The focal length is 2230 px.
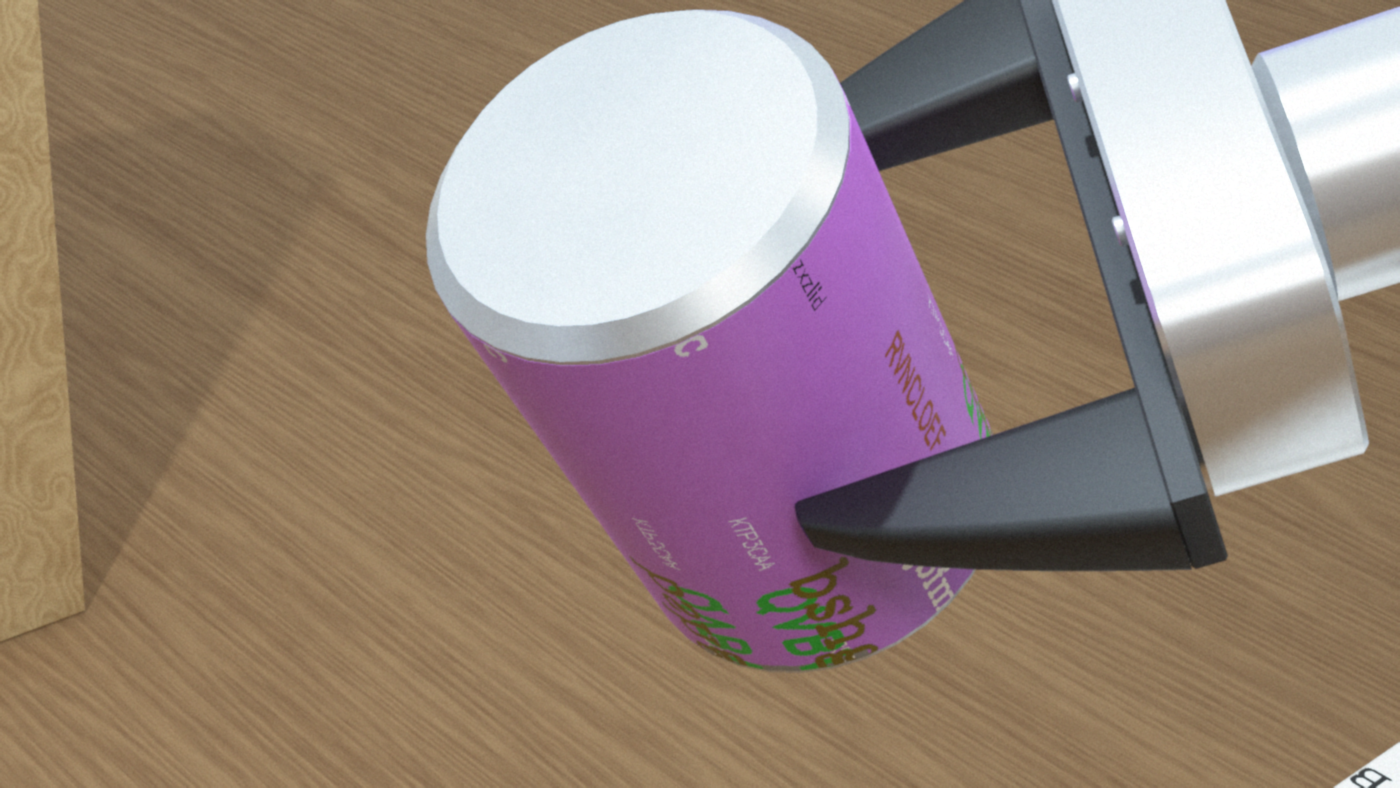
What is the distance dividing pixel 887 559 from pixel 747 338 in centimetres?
4.9

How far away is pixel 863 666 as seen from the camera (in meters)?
2.125

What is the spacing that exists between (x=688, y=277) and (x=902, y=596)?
0.094 m

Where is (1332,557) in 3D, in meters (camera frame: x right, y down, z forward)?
(0.670, 0.173, 2.359)

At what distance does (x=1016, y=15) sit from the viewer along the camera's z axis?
41.5cm

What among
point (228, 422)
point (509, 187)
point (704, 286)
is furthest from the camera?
point (228, 422)

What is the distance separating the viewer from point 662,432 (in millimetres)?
358

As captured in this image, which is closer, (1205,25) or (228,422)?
(1205,25)

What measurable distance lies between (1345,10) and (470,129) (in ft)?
12.972

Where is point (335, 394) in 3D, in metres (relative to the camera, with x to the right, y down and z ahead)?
(-0.415, 0.001, 2.535)

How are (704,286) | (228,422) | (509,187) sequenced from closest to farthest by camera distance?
(704,286)
(509,187)
(228,422)

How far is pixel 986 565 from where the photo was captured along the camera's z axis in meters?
0.361

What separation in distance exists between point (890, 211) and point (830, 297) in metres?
0.028

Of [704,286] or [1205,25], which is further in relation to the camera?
[1205,25]

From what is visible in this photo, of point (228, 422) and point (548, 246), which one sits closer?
point (548, 246)

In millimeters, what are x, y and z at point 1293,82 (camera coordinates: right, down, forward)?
(97, -51, 365)

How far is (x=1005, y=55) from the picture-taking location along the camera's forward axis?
411 millimetres

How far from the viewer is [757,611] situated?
402 mm

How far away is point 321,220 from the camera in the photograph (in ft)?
9.707

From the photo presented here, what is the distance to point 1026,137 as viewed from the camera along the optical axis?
133.86 inches

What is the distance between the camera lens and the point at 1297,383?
350 millimetres

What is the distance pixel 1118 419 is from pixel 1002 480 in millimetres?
21

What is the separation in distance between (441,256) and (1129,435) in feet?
0.376
